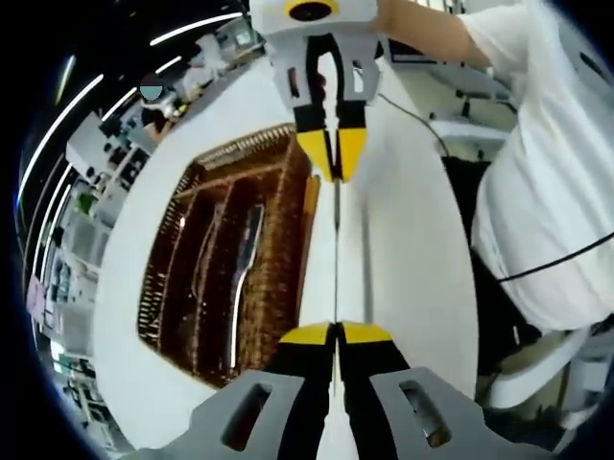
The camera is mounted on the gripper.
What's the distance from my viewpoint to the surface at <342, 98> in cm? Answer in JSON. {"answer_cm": 12.2}
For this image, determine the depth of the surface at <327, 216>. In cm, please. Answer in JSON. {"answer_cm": 23.7}
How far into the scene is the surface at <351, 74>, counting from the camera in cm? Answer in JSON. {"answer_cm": 11.1}
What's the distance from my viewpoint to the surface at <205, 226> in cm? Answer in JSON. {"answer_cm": 27.8}
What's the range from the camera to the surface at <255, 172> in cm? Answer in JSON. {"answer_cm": 23.9}
